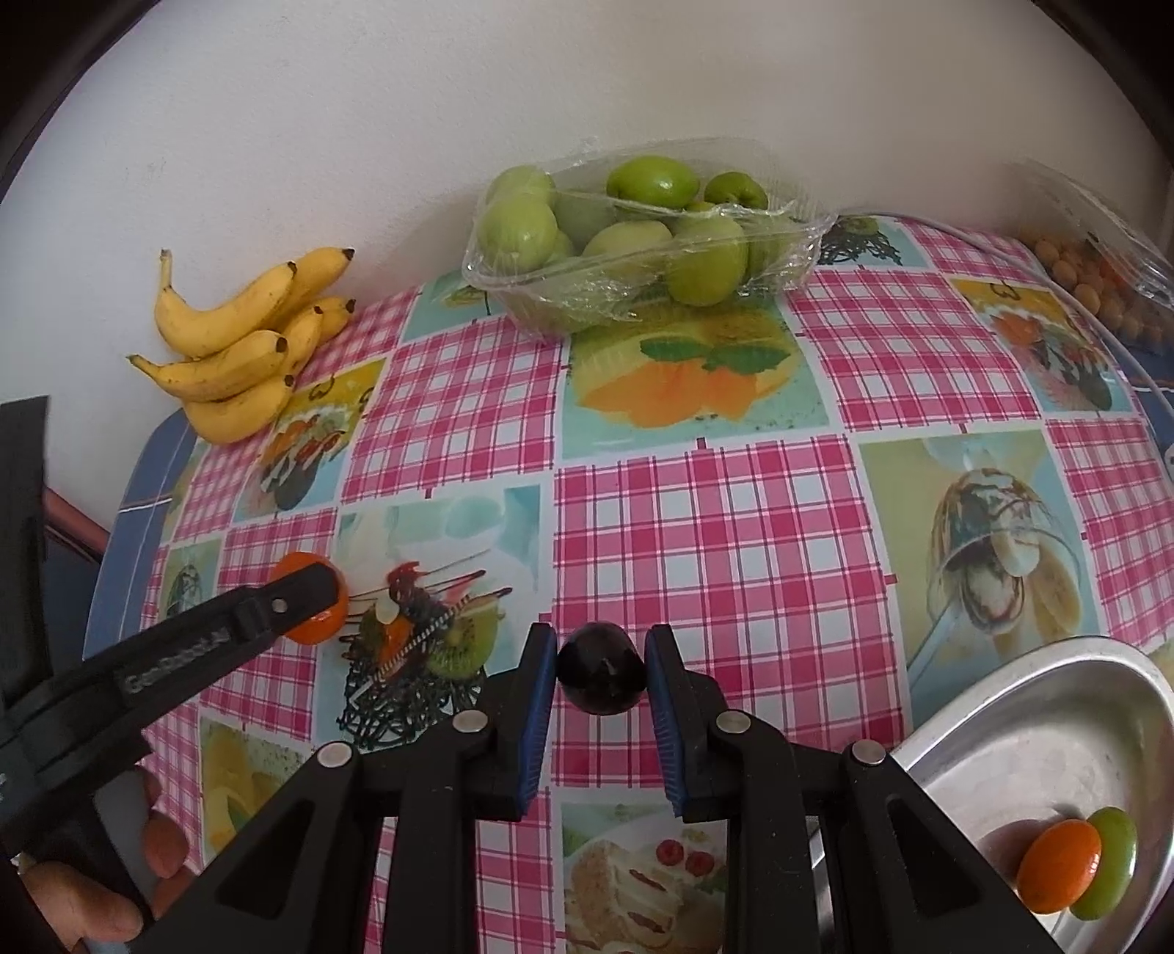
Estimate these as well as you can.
Width-wise, the dark round plum comes in at 22 mm.
Of the dark round plum and the orange fruit at pixel (323, 621), the one nearer the lens is the dark round plum.
